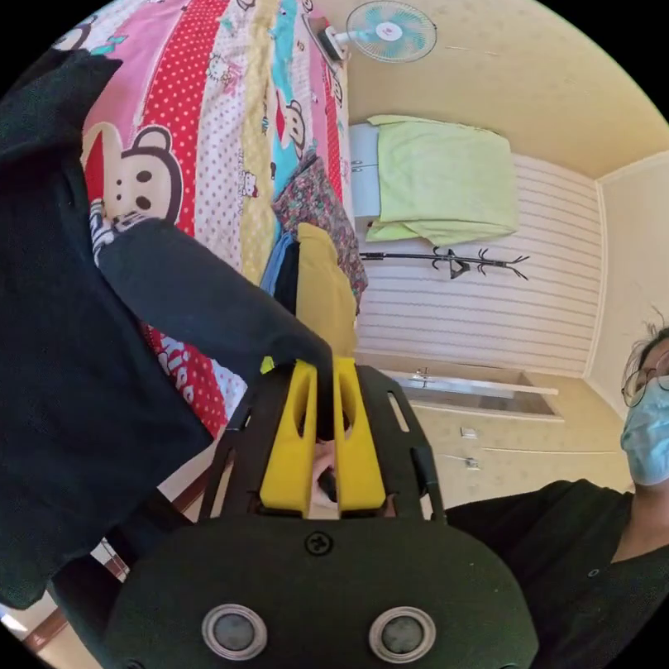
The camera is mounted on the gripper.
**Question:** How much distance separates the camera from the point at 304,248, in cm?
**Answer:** about 49.9 centimeters

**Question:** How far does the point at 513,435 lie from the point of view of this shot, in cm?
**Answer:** about 118.0 centimeters

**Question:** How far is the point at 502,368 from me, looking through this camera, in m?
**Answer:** about 2.083 meters

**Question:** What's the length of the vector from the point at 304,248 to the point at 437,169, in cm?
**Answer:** about 186.1 centimeters

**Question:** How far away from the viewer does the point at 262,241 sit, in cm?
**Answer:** about 48.7 centimeters

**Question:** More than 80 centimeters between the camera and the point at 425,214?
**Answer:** yep

